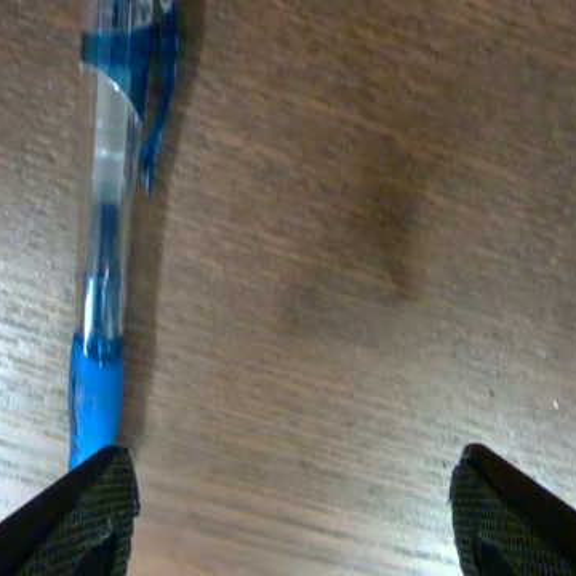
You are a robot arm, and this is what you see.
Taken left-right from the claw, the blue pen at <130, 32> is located 30mm left.
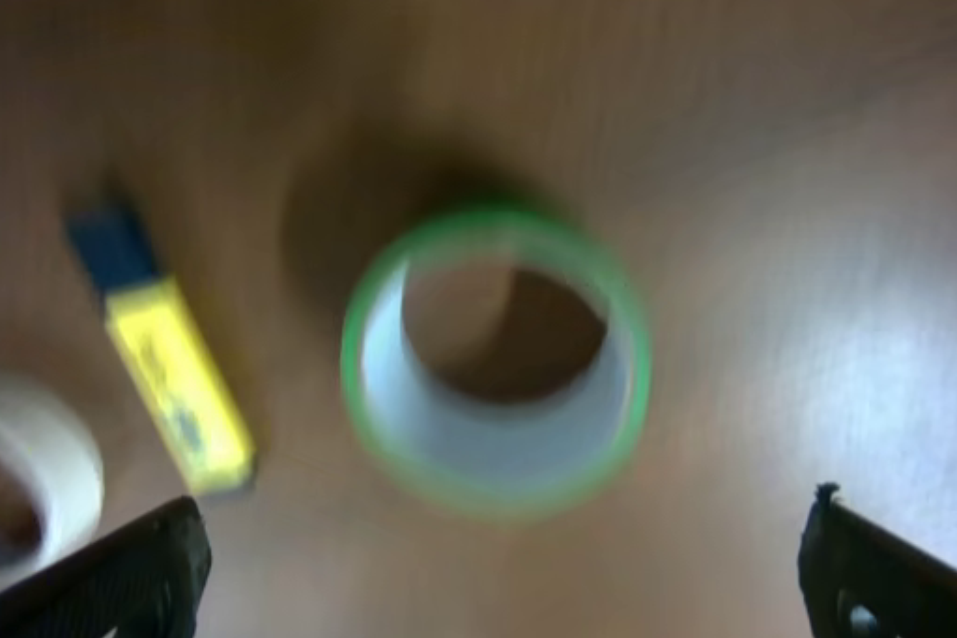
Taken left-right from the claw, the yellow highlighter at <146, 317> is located 128mm left.
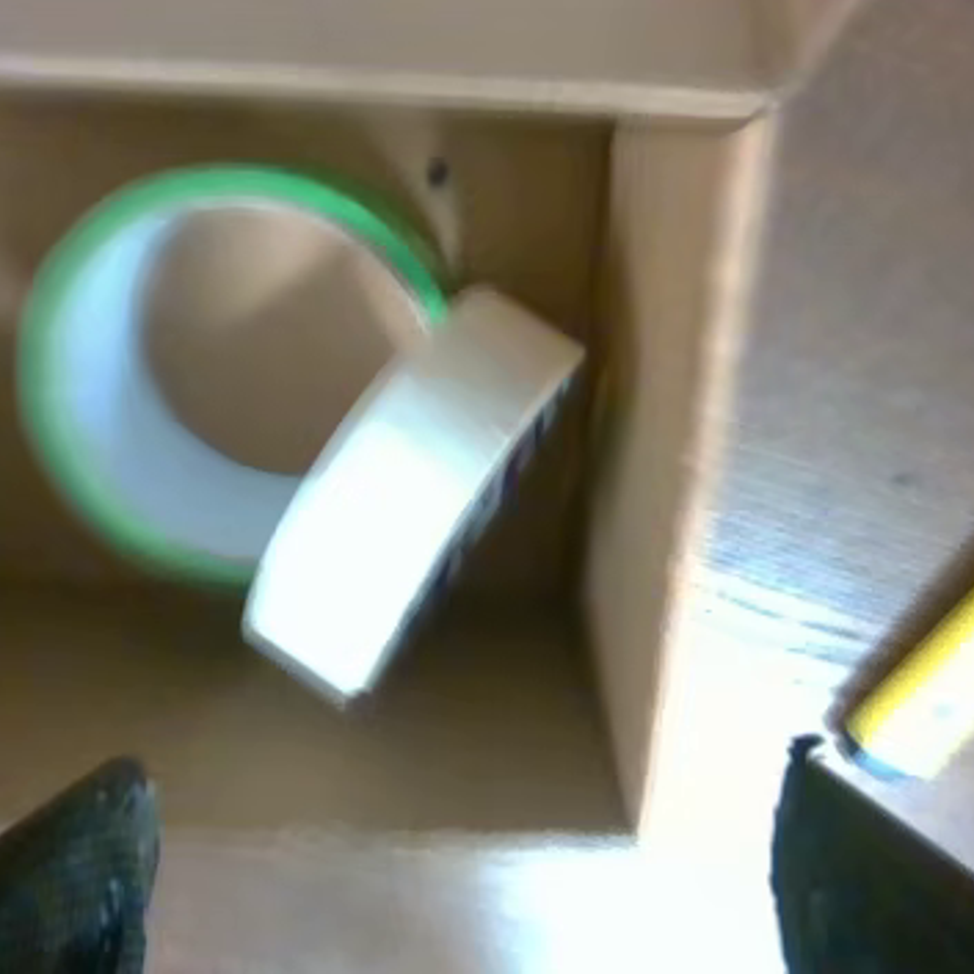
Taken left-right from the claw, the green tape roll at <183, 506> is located 69mm left.
